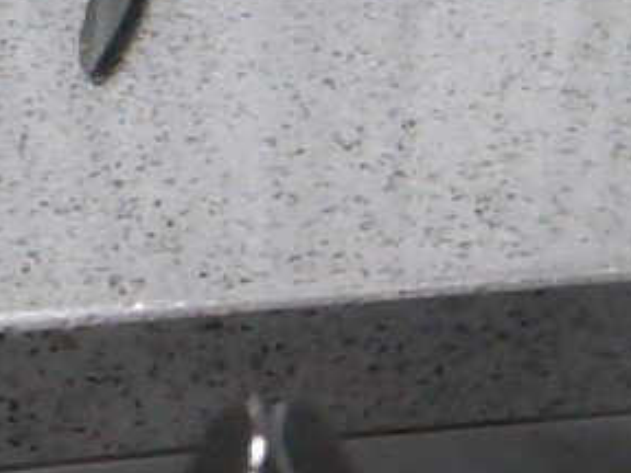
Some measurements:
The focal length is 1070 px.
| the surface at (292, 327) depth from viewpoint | 201 millimeters. |
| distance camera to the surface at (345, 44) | 271 millimeters. |
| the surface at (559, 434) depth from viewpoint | 221 millimeters. |
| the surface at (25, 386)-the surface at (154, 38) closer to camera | The surface at (25, 386). |
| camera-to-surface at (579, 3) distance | 288 millimeters. |
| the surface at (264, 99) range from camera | 253 millimeters. |
